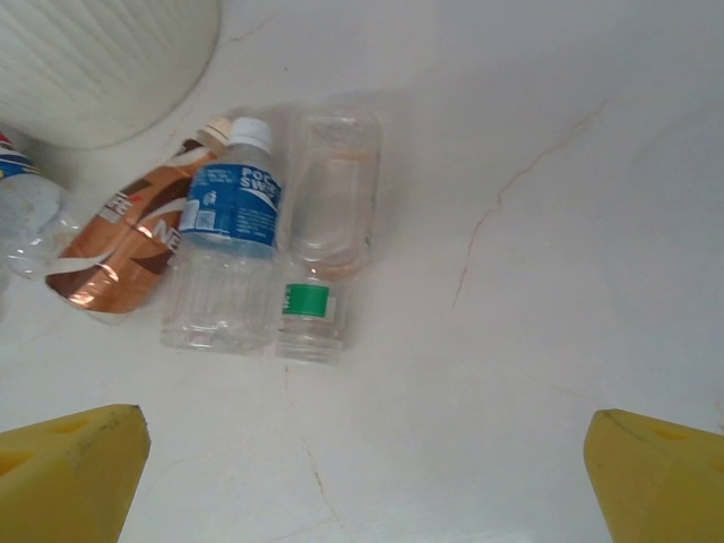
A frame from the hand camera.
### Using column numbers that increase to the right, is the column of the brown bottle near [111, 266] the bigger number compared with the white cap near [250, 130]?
no

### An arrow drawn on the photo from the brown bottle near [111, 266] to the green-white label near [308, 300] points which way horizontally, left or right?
right

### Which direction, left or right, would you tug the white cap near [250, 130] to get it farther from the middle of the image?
left

